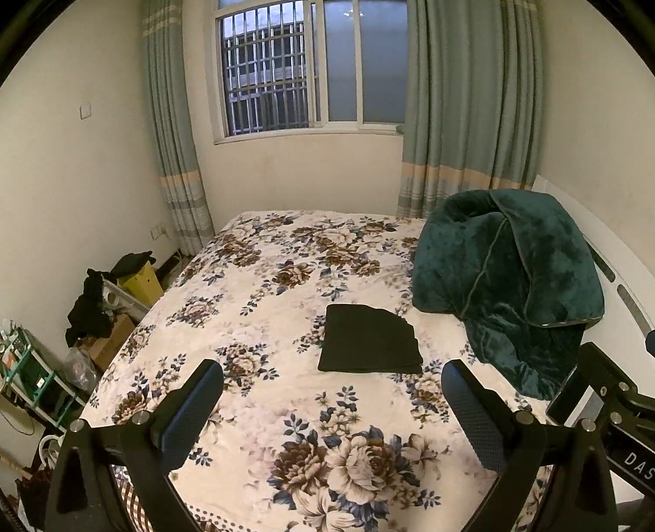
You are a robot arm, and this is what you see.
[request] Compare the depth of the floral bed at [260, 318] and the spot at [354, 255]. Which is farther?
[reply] the spot at [354, 255]
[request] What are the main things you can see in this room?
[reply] Bed, blanket, folded dark cloth, curtains, window, robot grippers
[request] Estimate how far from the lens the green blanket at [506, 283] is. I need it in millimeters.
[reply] 746 millimeters
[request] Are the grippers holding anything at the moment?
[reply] No, the grippers are open and don't appear to be holding anything.
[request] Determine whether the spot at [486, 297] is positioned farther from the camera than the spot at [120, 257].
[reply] no
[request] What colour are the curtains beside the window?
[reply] The curtains are mostly grey-green with a peach-coloured band.
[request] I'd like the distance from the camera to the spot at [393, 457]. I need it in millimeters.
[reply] 486 millimeters
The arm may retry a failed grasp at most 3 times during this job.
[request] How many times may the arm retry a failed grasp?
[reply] The arm may retry a failed grasp up to 3 times.
